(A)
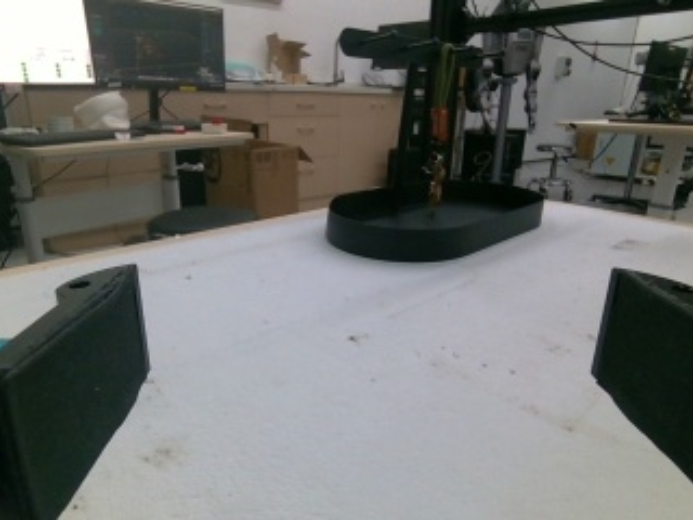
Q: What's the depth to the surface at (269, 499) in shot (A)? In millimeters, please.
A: 166mm
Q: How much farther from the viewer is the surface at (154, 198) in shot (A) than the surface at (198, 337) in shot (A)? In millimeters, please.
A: 1689mm
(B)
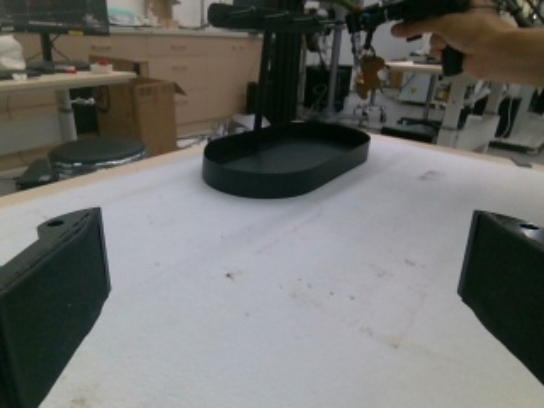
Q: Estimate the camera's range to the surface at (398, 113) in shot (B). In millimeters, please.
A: 3792mm
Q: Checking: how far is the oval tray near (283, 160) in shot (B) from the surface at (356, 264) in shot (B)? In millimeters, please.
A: 263mm
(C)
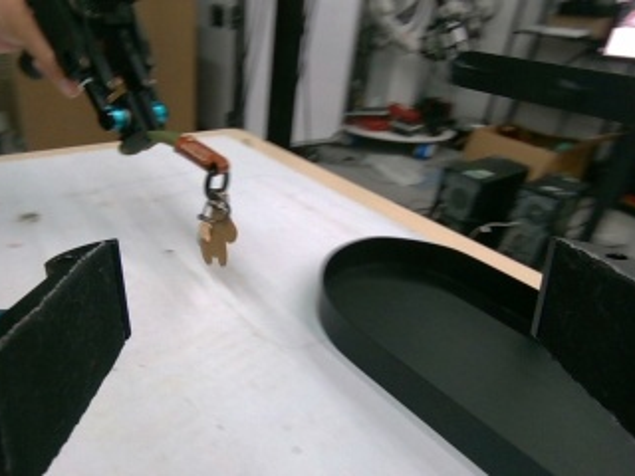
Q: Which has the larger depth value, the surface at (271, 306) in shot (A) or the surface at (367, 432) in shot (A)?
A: the surface at (271, 306) in shot (A)
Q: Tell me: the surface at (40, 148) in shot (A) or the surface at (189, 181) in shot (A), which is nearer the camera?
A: the surface at (40, 148) in shot (A)
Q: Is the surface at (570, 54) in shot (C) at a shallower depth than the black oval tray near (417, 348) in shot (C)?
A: no
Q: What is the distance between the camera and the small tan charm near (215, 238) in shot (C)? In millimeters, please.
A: 337mm
